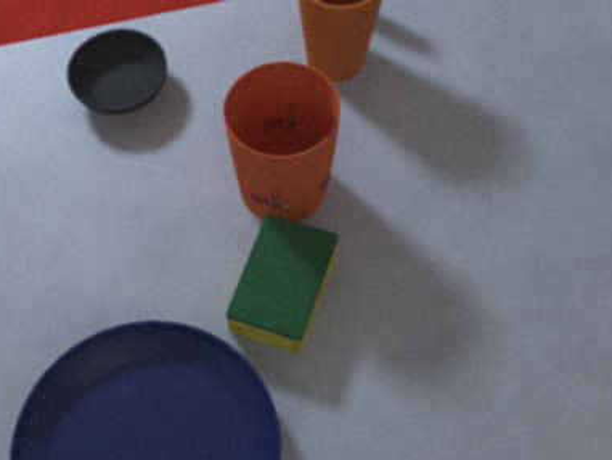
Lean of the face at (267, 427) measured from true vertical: 43°
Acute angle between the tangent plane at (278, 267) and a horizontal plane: 0°
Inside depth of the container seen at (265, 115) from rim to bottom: 101 millimetres
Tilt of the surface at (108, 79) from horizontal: 0°
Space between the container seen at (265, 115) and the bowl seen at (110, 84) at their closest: 99 millimetres
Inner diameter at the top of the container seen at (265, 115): 84 millimetres
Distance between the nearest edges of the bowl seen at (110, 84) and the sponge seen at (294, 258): 161 millimetres
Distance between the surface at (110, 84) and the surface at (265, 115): 169 millimetres
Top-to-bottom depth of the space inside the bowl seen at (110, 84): 23 millimetres
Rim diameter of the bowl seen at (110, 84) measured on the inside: 86 millimetres
